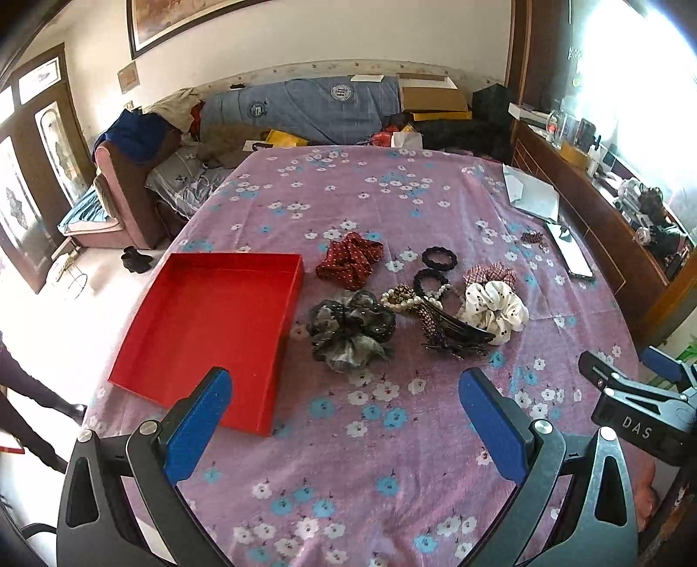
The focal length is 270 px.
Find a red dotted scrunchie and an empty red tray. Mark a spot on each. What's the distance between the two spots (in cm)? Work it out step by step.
Red dotted scrunchie: at (349, 260), depth ≈ 37.0 cm
Empty red tray: at (209, 332), depth ≈ 32.2 cm
Offset across the image ≈ 21.0 cm
Depth offset = 37.0 - 32.2 = 4.8 cm
Straight-line distance = √(offset across the image² + depth offset²) = √(21.0² + 4.8²) = 21.5 cm
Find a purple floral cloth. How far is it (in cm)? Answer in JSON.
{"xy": [349, 458], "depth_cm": 23.0}
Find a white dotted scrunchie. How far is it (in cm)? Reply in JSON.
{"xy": [495, 310], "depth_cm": 30.0}
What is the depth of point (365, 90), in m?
1.283
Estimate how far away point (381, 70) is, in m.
1.316
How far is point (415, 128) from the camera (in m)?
1.116
